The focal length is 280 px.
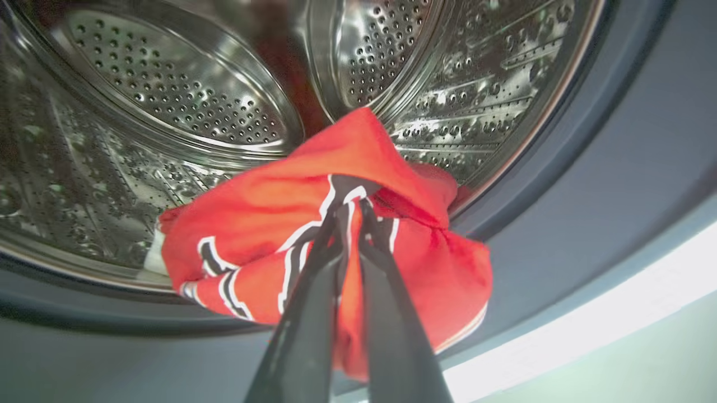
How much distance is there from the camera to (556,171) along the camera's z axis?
0.527 feet

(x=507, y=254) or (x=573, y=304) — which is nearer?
(x=573, y=304)

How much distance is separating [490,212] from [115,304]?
23.6 centimetres

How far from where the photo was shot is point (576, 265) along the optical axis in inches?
5.70

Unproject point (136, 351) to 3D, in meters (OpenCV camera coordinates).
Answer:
(-0.115, 0.083, 0.140)

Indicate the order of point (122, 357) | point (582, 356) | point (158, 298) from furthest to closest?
point (582, 356) > point (158, 298) > point (122, 357)

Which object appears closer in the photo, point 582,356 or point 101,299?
point 101,299

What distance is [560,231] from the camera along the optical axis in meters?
0.154

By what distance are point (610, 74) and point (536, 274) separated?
0.373 feet

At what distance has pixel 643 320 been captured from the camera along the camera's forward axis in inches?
6.87

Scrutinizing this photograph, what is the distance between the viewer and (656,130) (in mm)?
115

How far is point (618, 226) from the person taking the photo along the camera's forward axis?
5.11 inches

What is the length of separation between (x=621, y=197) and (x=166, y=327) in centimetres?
25.3

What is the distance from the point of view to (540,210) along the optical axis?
166 millimetres

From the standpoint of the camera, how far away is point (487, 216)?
0.637 feet

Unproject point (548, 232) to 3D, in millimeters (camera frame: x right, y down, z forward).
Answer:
(113, 22, 160)

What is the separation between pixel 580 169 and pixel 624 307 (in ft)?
0.301
